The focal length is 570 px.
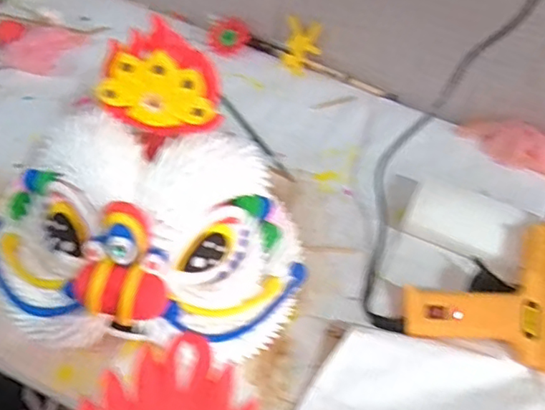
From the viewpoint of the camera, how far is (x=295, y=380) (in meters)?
0.424

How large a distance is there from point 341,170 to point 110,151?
266 millimetres

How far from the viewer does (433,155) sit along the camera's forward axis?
582mm

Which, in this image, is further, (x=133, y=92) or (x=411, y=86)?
(x=411, y=86)

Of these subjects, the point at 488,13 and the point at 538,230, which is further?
the point at 488,13

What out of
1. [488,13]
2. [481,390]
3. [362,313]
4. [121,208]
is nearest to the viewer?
[121,208]

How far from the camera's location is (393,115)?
0.622 metres

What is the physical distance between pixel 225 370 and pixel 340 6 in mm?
496

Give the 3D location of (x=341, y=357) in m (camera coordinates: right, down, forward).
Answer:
(0.051, 0.113, 0.423)

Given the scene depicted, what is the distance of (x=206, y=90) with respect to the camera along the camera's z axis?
370 mm

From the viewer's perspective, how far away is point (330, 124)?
0.609 m

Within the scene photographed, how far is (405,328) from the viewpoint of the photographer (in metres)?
0.447

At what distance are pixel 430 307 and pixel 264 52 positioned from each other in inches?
14.31

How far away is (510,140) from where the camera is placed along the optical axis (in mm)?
577

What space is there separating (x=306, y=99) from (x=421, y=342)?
298 millimetres

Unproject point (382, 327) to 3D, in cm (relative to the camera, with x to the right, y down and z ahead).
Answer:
(8.8, 9.8, 45.6)

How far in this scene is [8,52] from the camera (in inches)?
24.19

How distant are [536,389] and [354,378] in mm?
137

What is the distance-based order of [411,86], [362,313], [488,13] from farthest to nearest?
[411,86] > [488,13] > [362,313]

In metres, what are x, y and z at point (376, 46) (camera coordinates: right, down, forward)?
(0.111, -0.170, 0.626)

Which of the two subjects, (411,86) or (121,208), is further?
(411,86)

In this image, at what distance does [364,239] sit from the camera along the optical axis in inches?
20.32

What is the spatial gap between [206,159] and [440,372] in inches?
9.21
